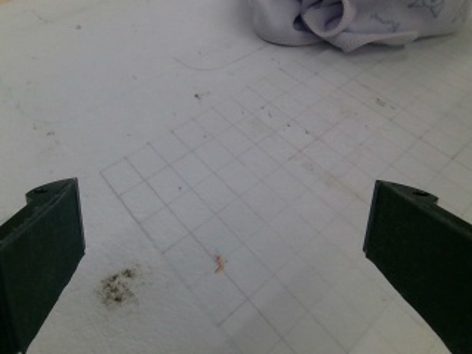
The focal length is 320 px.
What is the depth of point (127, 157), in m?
0.217
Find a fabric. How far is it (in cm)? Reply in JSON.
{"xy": [351, 24], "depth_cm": 28.7}
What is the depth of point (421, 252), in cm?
7.8
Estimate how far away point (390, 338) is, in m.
0.150
